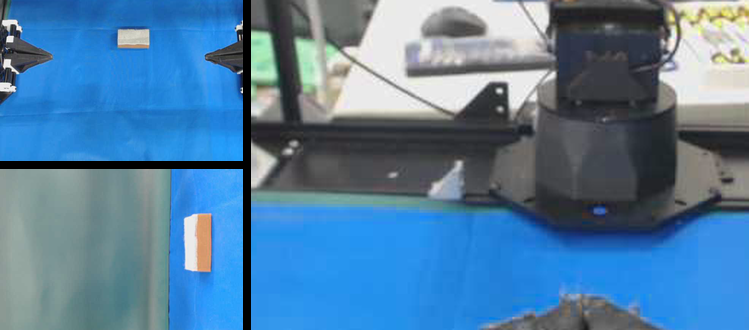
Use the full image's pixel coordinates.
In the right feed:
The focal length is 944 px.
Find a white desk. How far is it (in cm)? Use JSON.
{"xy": [418, 84], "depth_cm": 113.0}
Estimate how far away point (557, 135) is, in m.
0.775
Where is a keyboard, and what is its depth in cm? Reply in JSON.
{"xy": [478, 57], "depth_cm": 118.7}
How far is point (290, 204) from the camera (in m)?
0.811
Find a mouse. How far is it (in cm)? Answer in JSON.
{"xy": [454, 20], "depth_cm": 128.4}
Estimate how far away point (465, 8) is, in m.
1.392
